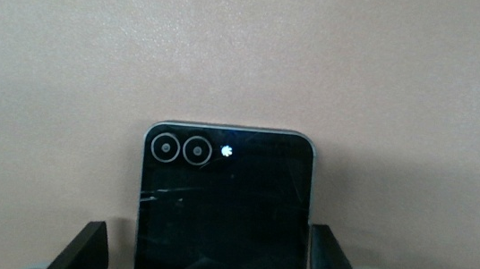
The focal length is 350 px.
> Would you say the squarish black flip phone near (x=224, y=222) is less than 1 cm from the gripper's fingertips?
No
